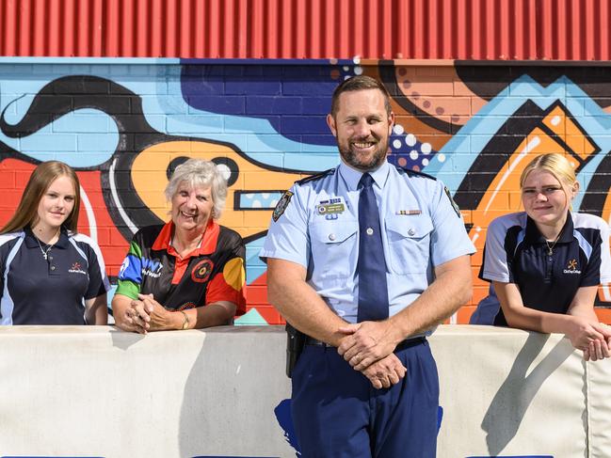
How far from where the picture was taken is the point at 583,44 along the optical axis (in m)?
4.79

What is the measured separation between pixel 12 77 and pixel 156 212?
152cm

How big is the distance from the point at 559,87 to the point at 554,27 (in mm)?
498

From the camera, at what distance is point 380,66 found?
4707 millimetres

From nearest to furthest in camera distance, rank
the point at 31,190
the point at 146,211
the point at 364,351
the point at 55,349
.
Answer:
the point at 364,351
the point at 55,349
the point at 31,190
the point at 146,211

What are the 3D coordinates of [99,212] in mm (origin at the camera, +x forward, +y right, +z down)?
(4652, -1594, -131)

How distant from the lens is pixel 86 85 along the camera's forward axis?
15.3 ft

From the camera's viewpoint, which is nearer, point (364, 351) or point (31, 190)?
point (364, 351)

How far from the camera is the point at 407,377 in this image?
2.01 metres

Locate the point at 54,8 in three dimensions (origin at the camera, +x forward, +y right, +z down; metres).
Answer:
(4.71, -1.97, -1.72)

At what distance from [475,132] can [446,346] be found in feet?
8.58

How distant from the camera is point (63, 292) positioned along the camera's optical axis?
9.98ft

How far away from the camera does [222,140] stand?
469 cm

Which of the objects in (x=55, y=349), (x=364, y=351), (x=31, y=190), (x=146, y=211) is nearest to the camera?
(x=364, y=351)

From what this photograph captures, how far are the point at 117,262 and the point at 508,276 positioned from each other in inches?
121

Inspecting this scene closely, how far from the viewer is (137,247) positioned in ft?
9.46

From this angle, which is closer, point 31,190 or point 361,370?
point 361,370

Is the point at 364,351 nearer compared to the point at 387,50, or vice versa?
the point at 364,351

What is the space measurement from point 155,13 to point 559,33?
3.20 m

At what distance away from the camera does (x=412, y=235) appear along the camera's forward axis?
2.12 meters

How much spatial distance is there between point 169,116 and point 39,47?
116 cm

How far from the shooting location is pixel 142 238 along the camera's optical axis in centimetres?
292

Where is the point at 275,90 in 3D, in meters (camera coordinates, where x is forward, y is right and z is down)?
(4.70, -0.24, -1.08)
